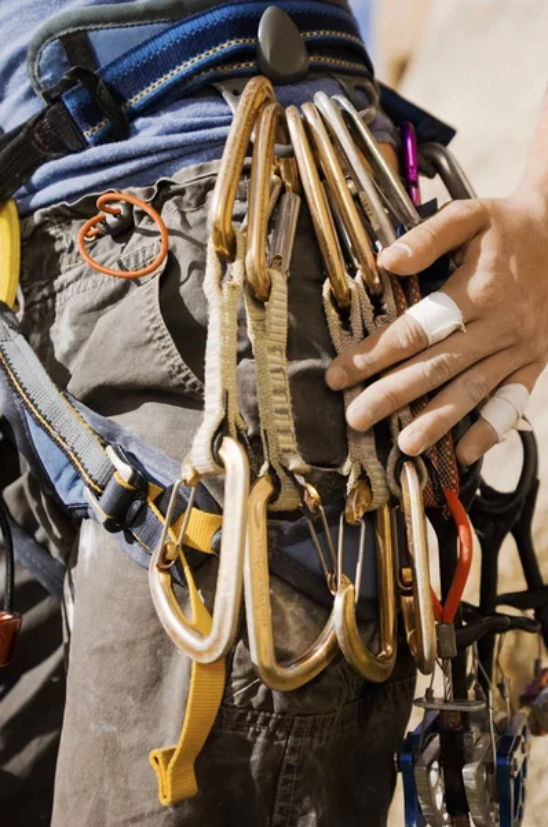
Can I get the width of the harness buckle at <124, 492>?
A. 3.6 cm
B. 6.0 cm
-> A
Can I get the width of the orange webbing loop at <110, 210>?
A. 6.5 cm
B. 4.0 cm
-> B
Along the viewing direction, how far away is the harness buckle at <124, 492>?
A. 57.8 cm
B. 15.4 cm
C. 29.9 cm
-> A
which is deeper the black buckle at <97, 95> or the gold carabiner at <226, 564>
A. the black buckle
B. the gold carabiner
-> A
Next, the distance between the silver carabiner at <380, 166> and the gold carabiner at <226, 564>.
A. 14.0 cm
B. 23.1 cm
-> B
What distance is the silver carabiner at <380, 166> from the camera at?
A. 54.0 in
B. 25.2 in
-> B
